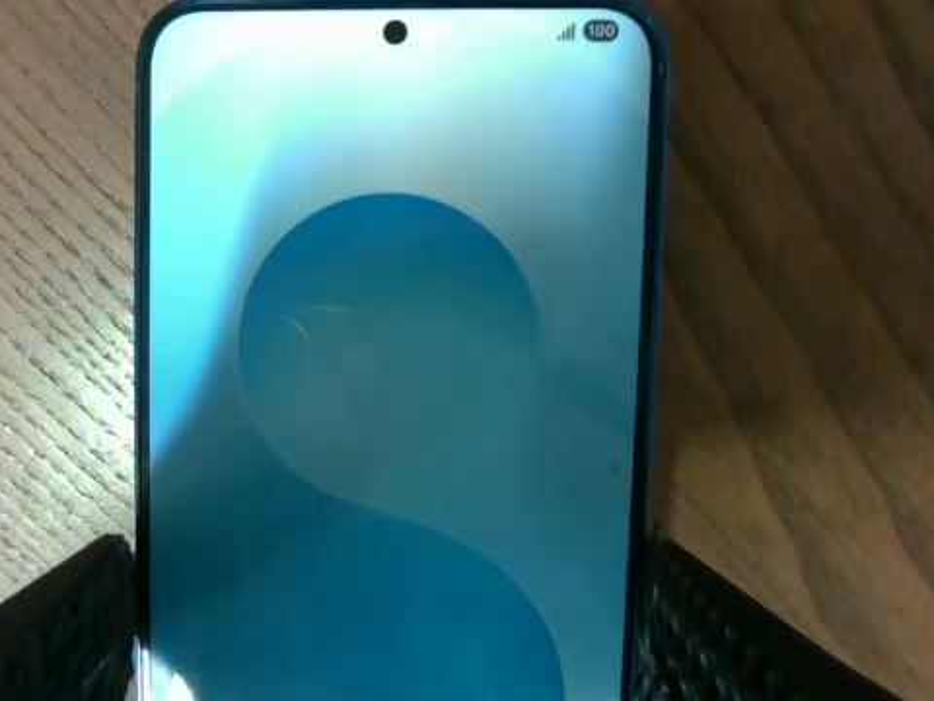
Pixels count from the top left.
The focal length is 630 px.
### Distance and direction, both horizontal and vertical, from the gripper's aim to the phone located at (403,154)?
0.2 cm to the right and 5.8 cm up should do it.

### Along the approach axis only, how far from the fingertips to the phone?
2.1 cm in the pointing direction.

